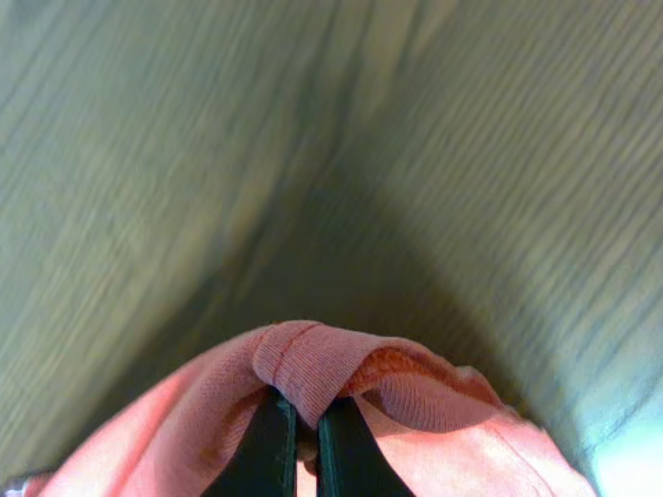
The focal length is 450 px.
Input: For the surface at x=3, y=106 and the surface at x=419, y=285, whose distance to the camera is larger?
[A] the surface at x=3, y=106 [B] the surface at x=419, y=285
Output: A
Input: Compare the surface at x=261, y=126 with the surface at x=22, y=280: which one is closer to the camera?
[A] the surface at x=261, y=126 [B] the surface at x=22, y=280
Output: A
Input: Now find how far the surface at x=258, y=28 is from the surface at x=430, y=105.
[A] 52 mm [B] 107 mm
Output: B
